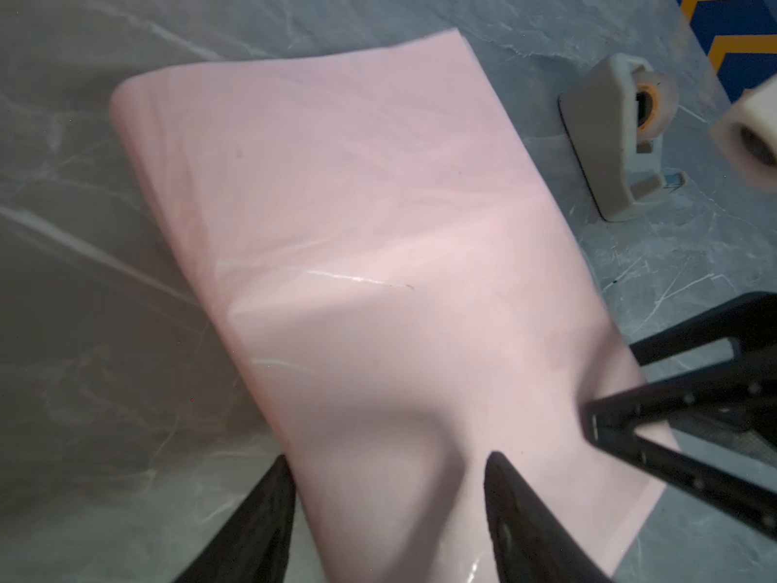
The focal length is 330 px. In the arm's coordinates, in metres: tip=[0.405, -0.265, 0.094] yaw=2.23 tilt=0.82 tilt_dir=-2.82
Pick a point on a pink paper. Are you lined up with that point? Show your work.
Pink paper: at (366, 227)
Where the gripper would land if it went straight down: (336, 441)
Gap right in the picture ≈ -0.007 m (as if seen from straight overhead; perspective puts the point's pixel right of the landing spot)
Gap up in the picture ≈ 0.073 m
Picture right, in the arm's axes = (cos(yaw), sin(yaw)) = (cos(2.23), sin(2.23)) = (-0.612, 0.790)
Picture up, in the arm's axes = (-sin(yaw), cos(yaw)) = (-0.790, -0.612)
Move = gap right * picture right + gap up * picture up = -0.007 * (-0.612, 0.790) + 0.073 * (-0.790, -0.612) = (-0.053, -0.050) m
Target = tip + move = (0.405, -0.265) + (-0.053, -0.050) = (0.352, -0.315) m
Distance to move = sqrt((-0.053)^2 + (-0.050)^2) = 0.073 m
Lined up (within 0.02 m)? 0.073 >= 0.02, so no
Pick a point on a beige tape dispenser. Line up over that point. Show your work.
Beige tape dispenser: at (614, 136)
Where the gripper would land if it went straight down: (336, 441)
Gap right in the picture ≈ 0.204 m
Gap up in the picture ≈ 0.201 m
Picture right, in the arm's axes = (cos(yaw), sin(yaw)) = (cos(2.23), sin(2.23)) = (-0.612, 0.790)
Picture up, in the arm's axes = (-sin(yaw), cos(yaw)) = (-0.790, -0.612)
Move = gap right * picture right + gap up * picture up = 0.204 * (-0.612, 0.790) + 0.201 * (-0.790, -0.612) = (-0.284, 0.038) m
Target = tip + move = (0.405, -0.265) + (-0.284, 0.038) = (0.121, -0.227) m
Distance to move = sqrt((-0.284)^2 + 0.038^2) = 0.287 m
Already lined up (within 0.02 m)? 0.287 >= 0.02, so no
